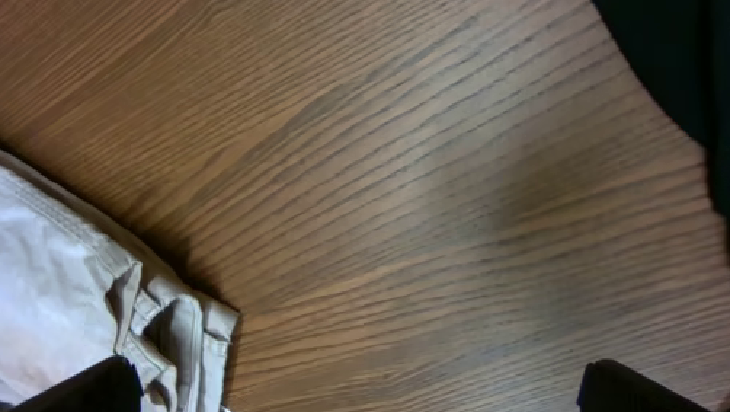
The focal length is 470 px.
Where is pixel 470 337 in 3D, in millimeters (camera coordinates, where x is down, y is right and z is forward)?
(86, 69, 310)

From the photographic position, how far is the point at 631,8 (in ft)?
0.814

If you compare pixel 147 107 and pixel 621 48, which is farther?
pixel 147 107

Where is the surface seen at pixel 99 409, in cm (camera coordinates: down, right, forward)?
(3.5, -4.6, 8.0)

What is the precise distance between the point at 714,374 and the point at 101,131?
446 millimetres

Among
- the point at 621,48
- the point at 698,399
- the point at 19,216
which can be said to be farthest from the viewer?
the point at 19,216

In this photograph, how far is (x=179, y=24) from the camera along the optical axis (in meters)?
0.327

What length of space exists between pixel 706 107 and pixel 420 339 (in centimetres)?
21.2

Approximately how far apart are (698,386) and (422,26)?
0.269 metres

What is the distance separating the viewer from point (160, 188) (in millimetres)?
355

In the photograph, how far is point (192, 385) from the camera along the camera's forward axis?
0.351m

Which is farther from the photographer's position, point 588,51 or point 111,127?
point 111,127

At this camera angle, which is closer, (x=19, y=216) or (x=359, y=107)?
(x=359, y=107)

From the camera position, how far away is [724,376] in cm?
27.3

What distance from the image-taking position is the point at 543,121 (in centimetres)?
27.5

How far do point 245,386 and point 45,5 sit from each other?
0.330 meters

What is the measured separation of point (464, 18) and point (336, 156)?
0.377 feet

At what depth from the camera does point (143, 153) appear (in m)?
0.354

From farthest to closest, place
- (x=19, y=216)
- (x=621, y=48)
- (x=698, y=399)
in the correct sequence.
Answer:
(x=19, y=216)
(x=698, y=399)
(x=621, y=48)

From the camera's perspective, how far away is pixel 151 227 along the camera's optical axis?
0.364 m

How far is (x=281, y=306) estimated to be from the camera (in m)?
0.345

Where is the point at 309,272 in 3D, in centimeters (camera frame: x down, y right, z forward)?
(4.7, -4.0, 33.4)

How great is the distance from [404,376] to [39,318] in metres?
0.266
